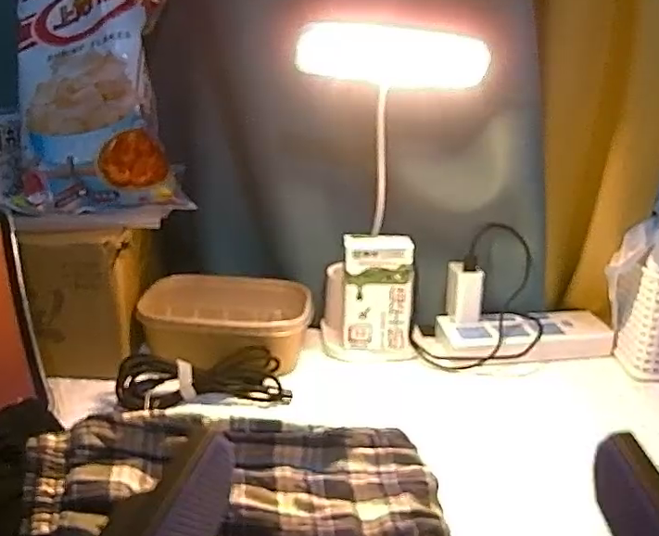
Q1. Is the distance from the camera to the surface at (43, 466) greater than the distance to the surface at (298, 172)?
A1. No.

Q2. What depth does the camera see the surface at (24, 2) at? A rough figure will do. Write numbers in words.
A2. Fifty-two centimetres.

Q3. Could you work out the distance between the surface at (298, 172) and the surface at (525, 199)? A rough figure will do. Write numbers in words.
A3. Twenty-three centimetres.

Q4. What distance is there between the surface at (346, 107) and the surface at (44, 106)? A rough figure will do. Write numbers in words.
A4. Thirty-one centimetres.

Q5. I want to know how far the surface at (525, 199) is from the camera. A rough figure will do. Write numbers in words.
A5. Fifty-three centimetres.

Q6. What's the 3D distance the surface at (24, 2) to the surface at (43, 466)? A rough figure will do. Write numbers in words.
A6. Fifty-one centimetres.

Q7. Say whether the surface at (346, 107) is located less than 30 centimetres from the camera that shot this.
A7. No.

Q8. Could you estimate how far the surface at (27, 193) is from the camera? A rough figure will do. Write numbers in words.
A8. Fifty-two centimetres.

